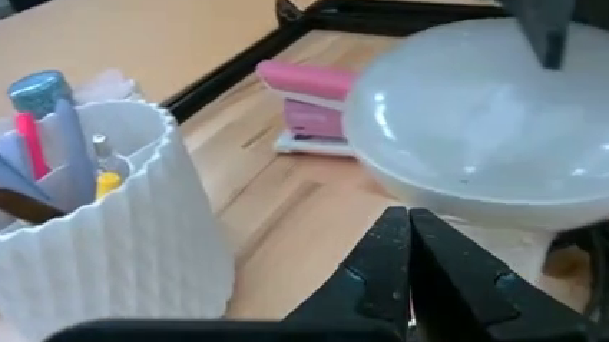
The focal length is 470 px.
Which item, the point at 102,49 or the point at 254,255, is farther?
the point at 102,49

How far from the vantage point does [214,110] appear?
0.52 metres

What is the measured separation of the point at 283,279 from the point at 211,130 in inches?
8.73

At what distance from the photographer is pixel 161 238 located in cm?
23.8

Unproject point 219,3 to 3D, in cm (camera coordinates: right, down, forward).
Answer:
(-15.5, -31.0, 85.8)

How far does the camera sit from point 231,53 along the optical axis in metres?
0.65

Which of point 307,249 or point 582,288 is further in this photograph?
point 307,249

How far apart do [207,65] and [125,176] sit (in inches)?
15.19

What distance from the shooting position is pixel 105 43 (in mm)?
787

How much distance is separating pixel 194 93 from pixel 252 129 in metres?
0.10

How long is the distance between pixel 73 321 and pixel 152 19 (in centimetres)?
71.9

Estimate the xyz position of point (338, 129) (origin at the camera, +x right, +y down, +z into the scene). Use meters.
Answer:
(0.029, -0.034, 0.380)

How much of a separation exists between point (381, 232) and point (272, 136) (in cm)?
36.8

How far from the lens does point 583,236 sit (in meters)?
0.26

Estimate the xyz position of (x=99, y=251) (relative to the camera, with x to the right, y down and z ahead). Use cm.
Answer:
(-9.0, 3.5, 21.6)

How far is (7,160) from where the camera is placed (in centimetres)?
25.8

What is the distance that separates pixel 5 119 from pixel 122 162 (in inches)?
16.45

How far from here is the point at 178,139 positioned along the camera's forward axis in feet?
0.83

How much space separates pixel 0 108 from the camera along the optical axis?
0.65 meters

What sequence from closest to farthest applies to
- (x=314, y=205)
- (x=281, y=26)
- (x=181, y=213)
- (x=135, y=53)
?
(x=181, y=213)
(x=314, y=205)
(x=281, y=26)
(x=135, y=53)

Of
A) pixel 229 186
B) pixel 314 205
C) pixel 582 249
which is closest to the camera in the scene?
pixel 582 249

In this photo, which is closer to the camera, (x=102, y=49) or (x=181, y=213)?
(x=181, y=213)

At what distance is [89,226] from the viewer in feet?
0.69
